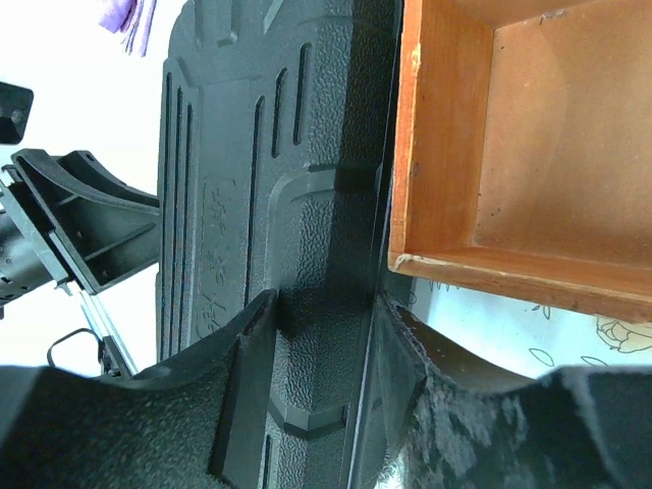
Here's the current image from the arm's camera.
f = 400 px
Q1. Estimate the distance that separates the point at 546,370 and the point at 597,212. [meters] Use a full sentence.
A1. The segment joining the point at 546,370 and the point at 597,212 has a length of 0.058 m.

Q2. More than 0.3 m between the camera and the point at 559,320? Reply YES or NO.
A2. NO

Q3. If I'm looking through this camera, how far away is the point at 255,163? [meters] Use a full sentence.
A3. In this image, the depth of the point at 255,163 is roughly 0.149 m.

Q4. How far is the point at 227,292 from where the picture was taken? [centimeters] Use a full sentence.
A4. Looking through the camera, the point at 227,292 is about 17.1 cm away.

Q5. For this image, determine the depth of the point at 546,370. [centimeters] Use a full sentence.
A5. From the lens, the point at 546,370 is about 14.0 cm away.

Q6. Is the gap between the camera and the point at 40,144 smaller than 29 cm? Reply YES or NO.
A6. NO

